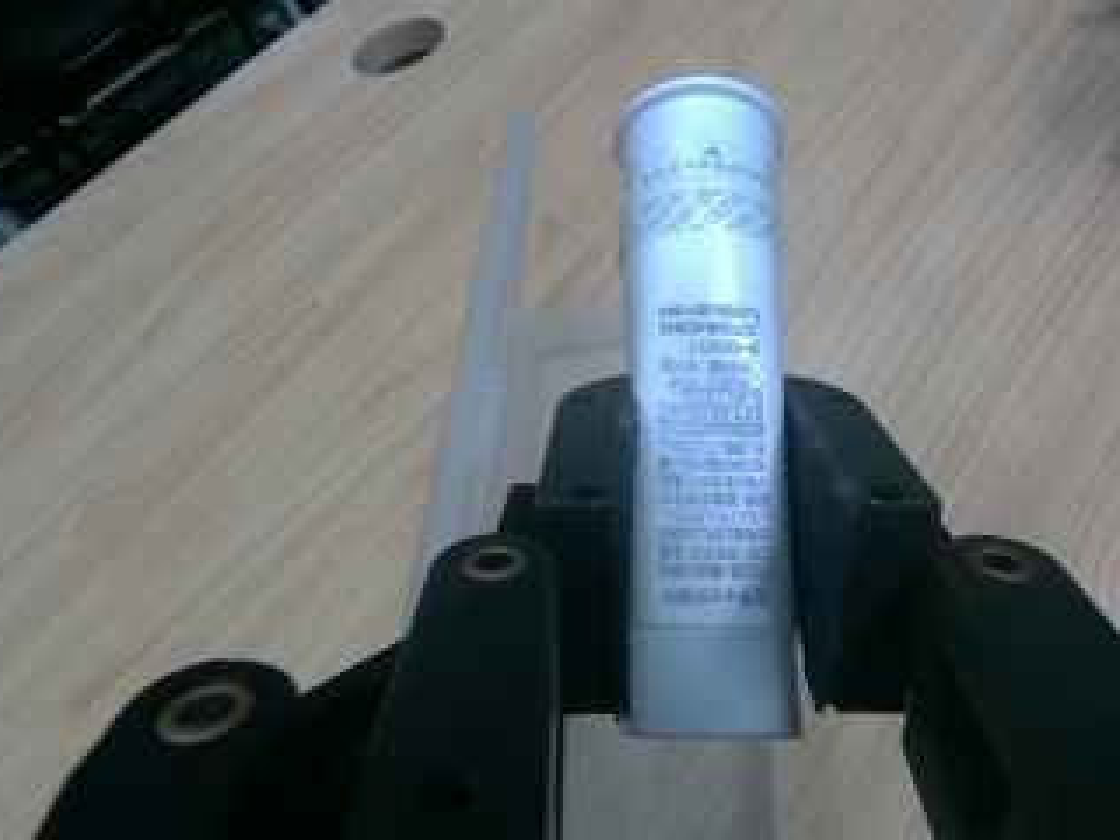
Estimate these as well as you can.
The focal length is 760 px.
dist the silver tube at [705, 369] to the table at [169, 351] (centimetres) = 26.6
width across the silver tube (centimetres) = 1.9
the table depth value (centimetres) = 28.8
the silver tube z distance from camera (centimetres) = 9.9
